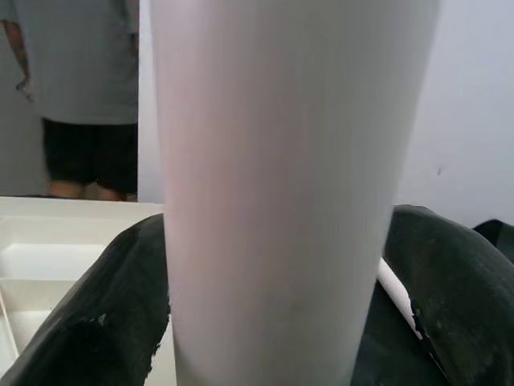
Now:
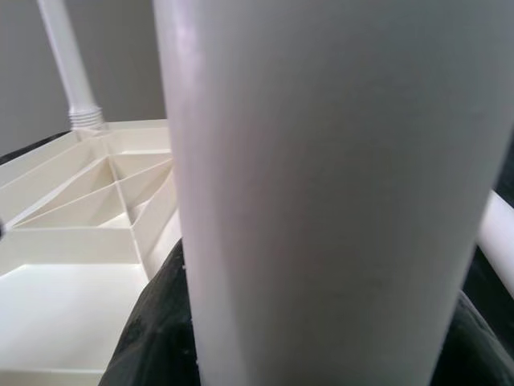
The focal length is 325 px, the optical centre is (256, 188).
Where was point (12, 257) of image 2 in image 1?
out of view
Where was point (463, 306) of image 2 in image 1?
on the gripper
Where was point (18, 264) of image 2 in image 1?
out of view
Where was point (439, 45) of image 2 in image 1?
out of view
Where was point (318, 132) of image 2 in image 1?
out of view
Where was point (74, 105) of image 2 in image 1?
out of view
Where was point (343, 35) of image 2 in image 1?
out of view
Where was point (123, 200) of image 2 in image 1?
out of view
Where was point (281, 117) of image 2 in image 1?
out of view
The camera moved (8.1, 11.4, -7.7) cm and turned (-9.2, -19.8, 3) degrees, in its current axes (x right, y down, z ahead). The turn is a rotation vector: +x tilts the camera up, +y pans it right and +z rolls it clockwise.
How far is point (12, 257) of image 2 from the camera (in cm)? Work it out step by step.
Match in image 1: out of view, so can't triangulate
Estimated depth: about 23.4 cm
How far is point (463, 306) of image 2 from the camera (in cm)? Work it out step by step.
Match in image 1: it moves with the camera, so can't triangulate
Estimated depth: about 6.5 cm
